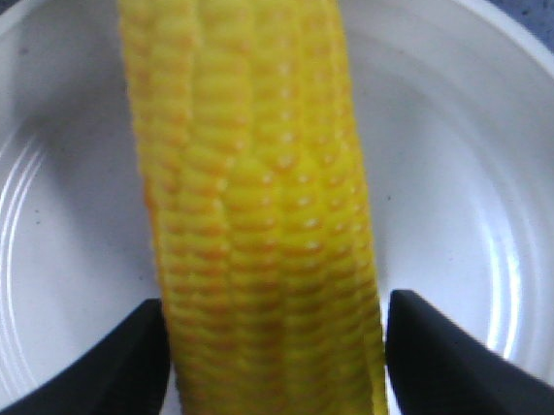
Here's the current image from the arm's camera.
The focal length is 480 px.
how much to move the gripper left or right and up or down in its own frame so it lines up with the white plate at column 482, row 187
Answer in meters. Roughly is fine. right by 0.05m, then up by 0.03m
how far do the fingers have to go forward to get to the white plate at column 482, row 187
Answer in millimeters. 9mm
